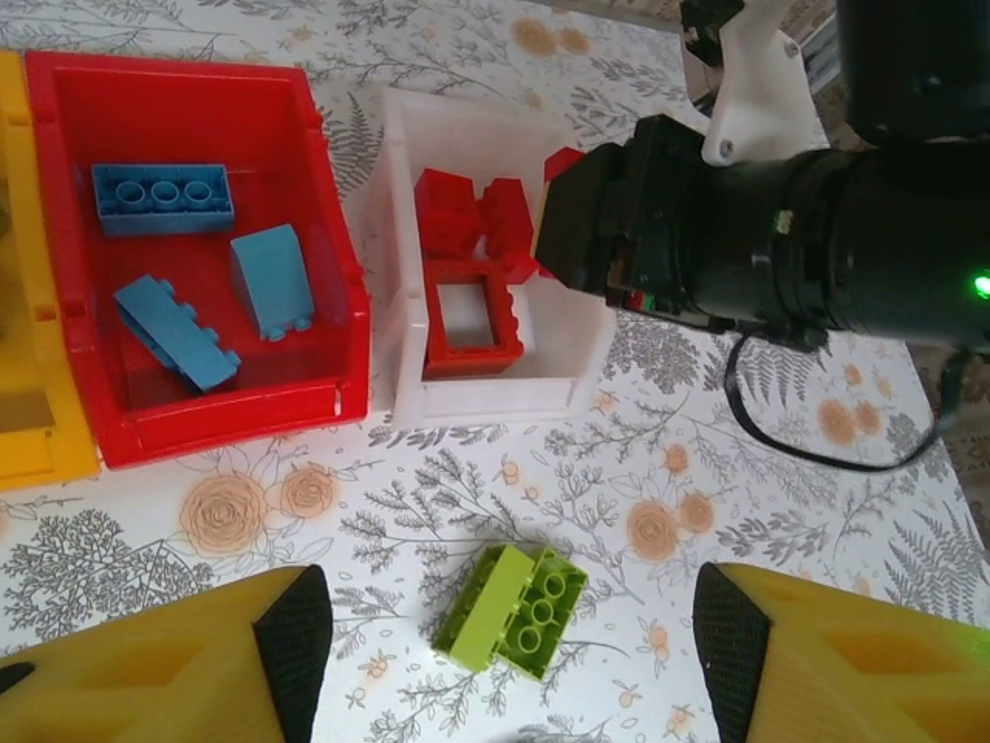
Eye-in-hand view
Does the red container seen at (104,109) lie left or right of the jaws? Looks like left.
Along the approach vector, what's the offset from the TCP to the red container seen at (104,109)? 24.2 centimeters along the approach axis.
According to the camera on the gripper, do we move up or down to point at the red container seen at (104,109)? It has to go up to point at the red container seen at (104,109).
How far does the hand have to reach forward to get level with the yellow container seen at (47,441)? Close to 13.8 centimeters.
does the gripper need to shift left to line up with the yellow container seen at (47,441) Yes
